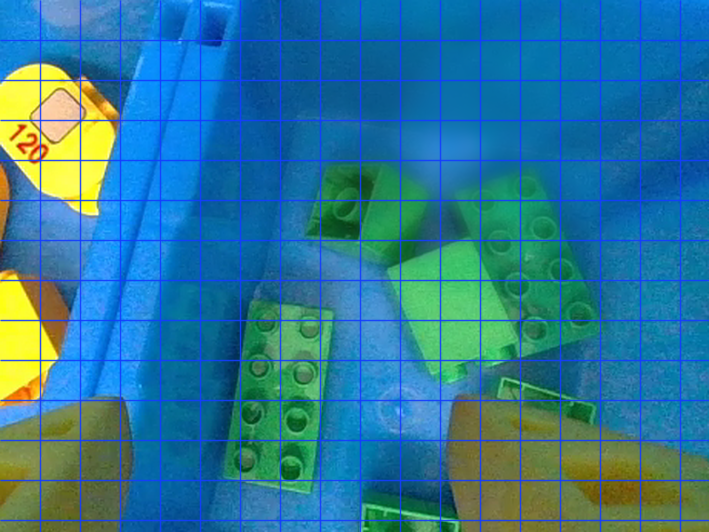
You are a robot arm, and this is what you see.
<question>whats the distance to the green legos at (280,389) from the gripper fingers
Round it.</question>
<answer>5in.</answer>
